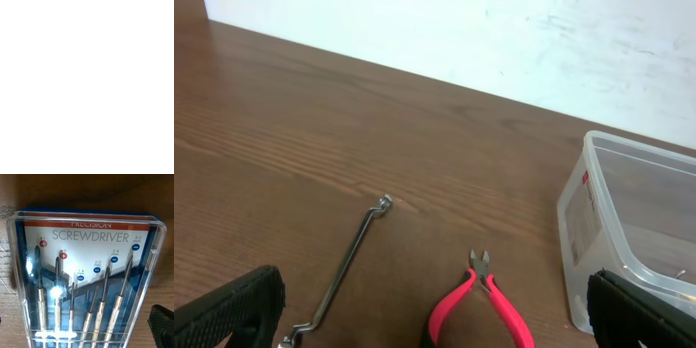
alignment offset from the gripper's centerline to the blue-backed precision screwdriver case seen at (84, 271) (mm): right: 7, then up: 26
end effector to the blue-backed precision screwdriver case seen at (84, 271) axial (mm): 12
